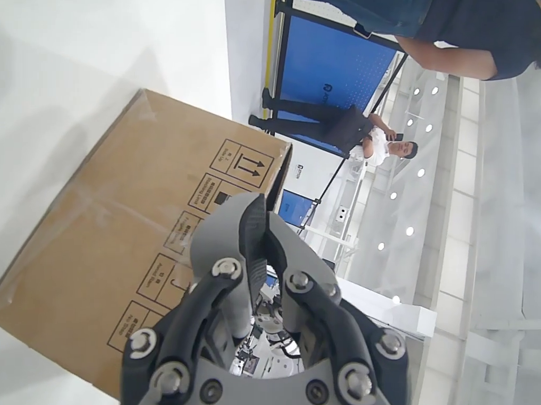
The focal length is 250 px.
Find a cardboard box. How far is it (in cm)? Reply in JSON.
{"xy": [102, 267], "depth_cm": 18.4}
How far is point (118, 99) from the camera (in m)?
0.226
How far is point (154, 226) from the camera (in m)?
0.196
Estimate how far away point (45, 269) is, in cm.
18.2
